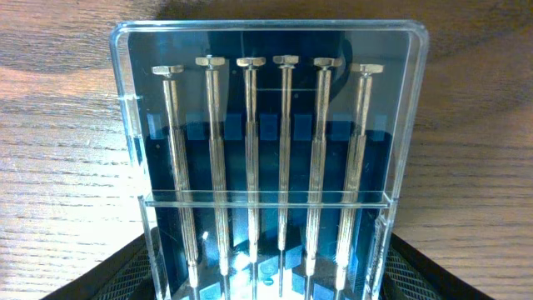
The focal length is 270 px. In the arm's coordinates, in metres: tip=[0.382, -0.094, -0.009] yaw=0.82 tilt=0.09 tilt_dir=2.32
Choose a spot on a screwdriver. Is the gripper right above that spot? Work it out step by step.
Screwdriver: at (367, 70)
Spot straight below the gripper: (263, 248)
Offset right in the image ≈ 0.025 m
Offset up in the image ≈ 0.060 m
Image right, in the arm's axes = (cos(yaw), sin(yaw)) = (cos(0.82), sin(0.82)) = (0.682, 0.731)
Image up, in the arm's axes = (-sin(yaw), cos(yaw)) = (-0.731, 0.682)
Move = offset right × image right + offset up × image up = 0.025 × (0.682, 0.731) + 0.060 × (-0.731, 0.682) = (-0.027, 0.059) m
New position = tip + move = (0.382, -0.094) + (-0.027, 0.059) = (0.355, -0.035) m
Distance to move = √((-0.027)² + 0.059²) = 0.065 m
Lined up (within 0.02 m)? 0.065 ≥ 0.02, so no
